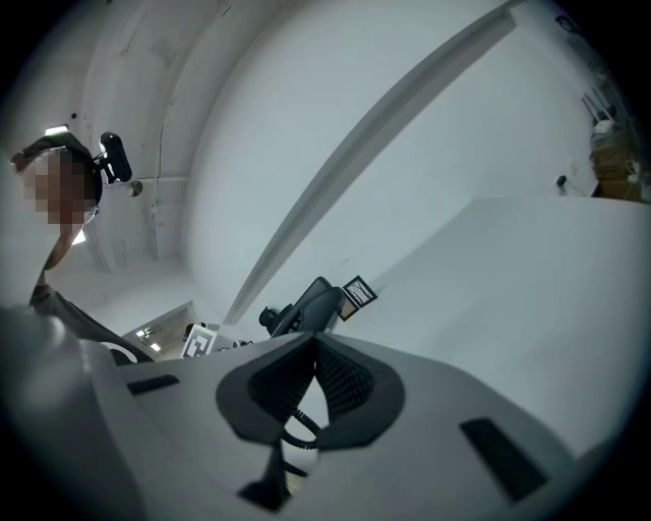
Euclidean distance the handset at pixel (309, 306) to pixel (365, 192): 83.1 centimeters.
closer: pixel (428, 249) or the handset at pixel (309, 306): The handset at pixel (309, 306).
depth order pixel (422, 314) vs pixel (448, 223) - farther: Pixel (448, 223).
farther item, pixel (407, 180) vs pixel (333, 207): Pixel (333, 207).
true distance pixel (448, 223) to pixel (407, 180): 32.1 centimeters.
distance between pixel (428, 249) and pixel (350, 284): 42.3 centimeters.
